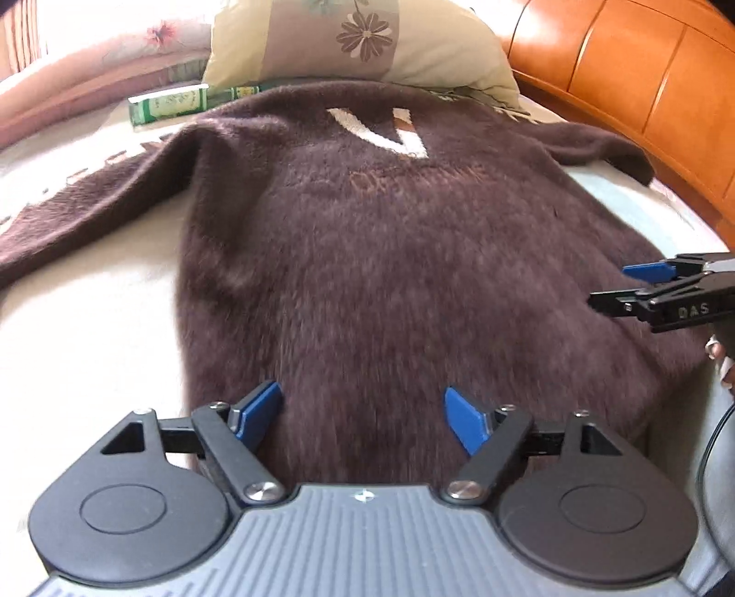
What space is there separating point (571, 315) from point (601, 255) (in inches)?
3.75

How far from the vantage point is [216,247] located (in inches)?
7.20

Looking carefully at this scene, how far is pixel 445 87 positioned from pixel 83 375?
2.337 ft

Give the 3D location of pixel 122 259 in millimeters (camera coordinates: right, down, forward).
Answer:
(-164, -33, 187)

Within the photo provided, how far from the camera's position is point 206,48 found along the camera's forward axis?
50.6 centimetres

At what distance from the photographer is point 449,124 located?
0.353 metres

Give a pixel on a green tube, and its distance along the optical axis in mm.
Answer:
(168,104), 371 mm

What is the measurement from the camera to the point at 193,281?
0.539 feet

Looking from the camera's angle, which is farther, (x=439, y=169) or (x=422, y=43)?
(x=422, y=43)

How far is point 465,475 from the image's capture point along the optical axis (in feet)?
0.209

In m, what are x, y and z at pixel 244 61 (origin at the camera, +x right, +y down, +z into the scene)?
(-0.202, -0.413, 0.436)

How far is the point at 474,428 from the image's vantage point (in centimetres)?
10.4

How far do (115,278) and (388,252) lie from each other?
175mm

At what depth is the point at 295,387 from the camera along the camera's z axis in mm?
140

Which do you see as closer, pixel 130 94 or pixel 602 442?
pixel 602 442

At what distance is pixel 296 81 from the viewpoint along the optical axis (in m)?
0.502

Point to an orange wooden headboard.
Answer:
(643, 83)

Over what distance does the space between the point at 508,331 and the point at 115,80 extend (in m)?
0.839

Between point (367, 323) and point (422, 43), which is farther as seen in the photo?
point (422, 43)
